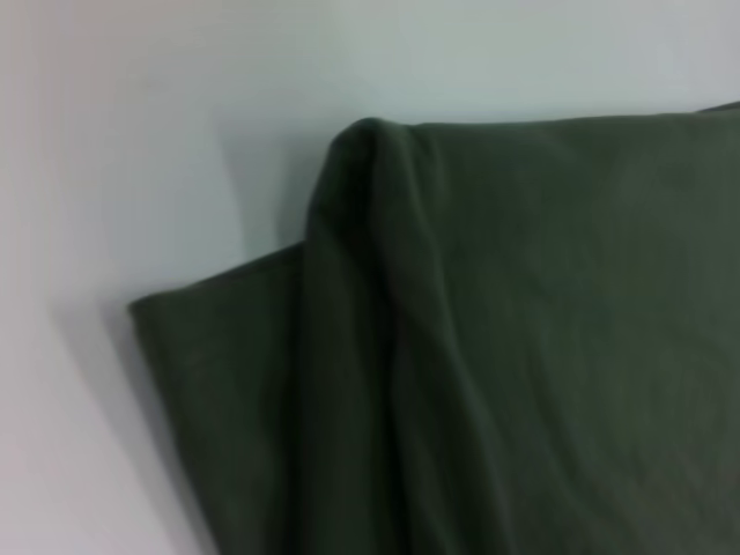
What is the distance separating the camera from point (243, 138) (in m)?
0.22

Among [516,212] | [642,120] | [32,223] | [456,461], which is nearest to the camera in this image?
[32,223]

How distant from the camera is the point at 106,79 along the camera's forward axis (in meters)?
0.20

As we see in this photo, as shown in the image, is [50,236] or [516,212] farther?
[516,212]

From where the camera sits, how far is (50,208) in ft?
0.58

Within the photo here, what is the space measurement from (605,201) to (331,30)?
0.440 ft

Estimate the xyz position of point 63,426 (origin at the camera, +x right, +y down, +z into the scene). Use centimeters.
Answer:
(-6.8, 3.3, 16.2)

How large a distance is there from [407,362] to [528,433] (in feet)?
0.17

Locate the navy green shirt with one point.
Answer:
(520, 346)

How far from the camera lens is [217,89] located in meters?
0.22

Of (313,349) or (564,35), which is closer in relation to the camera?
(313,349)

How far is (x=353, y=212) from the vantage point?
8.45 inches

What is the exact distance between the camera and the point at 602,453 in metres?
0.24

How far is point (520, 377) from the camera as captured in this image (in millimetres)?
232

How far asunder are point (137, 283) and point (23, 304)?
0.03 meters

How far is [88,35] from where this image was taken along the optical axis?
19.8 cm

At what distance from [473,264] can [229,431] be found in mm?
103

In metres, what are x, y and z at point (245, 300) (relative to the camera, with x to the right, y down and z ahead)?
(-0.032, 0.005, 0.193)
